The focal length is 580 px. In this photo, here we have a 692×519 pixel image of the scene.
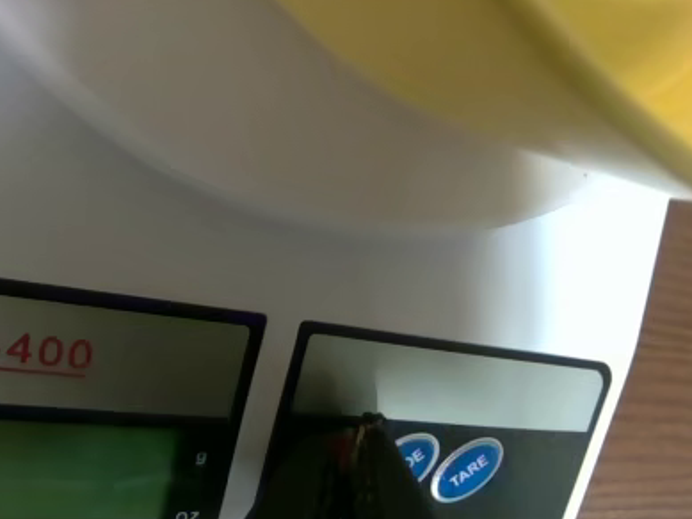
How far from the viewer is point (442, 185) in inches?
3.58

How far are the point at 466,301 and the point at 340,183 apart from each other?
3.1 cm

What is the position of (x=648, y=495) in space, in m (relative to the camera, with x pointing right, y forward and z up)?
(0.083, 0.156, -0.064)

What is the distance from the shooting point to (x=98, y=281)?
0.248ft

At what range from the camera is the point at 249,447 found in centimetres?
8.9

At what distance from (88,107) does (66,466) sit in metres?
0.049

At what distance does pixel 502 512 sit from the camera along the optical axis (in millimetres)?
112

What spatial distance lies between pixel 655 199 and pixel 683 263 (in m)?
0.048

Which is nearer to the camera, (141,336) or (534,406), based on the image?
(141,336)

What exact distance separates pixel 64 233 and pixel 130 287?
0.035ft

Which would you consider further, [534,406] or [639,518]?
[639,518]

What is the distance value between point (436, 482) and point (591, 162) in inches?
2.52

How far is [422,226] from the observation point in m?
0.091

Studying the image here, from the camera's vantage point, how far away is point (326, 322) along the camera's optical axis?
0.089 meters

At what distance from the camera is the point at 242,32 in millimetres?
75

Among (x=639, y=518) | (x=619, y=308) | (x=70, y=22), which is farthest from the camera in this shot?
(x=639, y=518)

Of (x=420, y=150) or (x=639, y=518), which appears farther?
(x=639, y=518)

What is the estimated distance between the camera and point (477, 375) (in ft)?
0.335

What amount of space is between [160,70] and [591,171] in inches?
2.96

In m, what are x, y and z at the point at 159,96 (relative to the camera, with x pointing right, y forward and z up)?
(-0.024, 0.073, 0.021)

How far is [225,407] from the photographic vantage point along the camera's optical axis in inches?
3.39

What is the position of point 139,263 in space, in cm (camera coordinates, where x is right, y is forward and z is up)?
(-2.8, 7.7, -0.1)

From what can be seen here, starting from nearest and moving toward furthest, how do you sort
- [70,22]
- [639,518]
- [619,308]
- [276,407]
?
[70,22] → [276,407] → [619,308] → [639,518]
